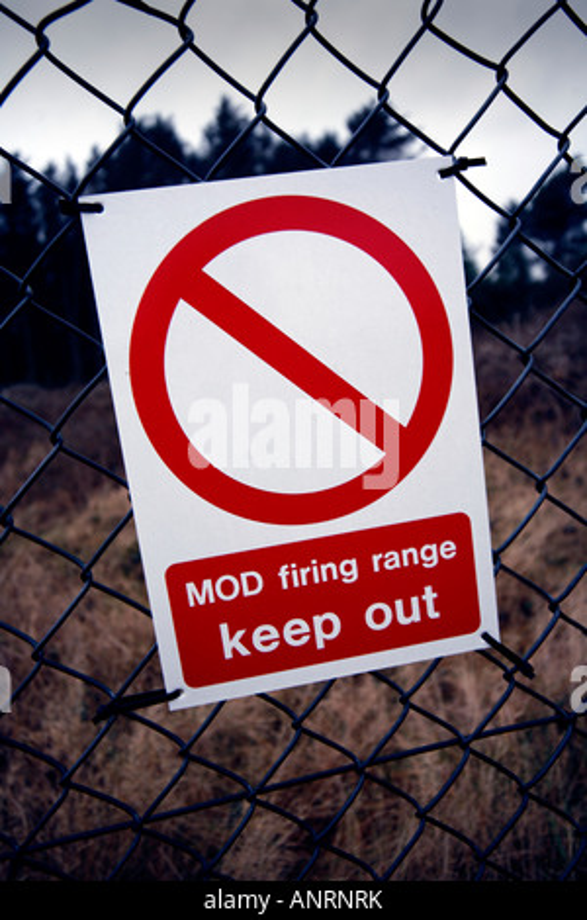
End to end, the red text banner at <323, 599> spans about 17.7 cm.
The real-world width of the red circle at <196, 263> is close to 18.1 cm.
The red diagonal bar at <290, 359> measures 1.9 cm across.
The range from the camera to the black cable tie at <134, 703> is 42.0 cm.
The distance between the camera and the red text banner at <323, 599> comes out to 44.1 cm.
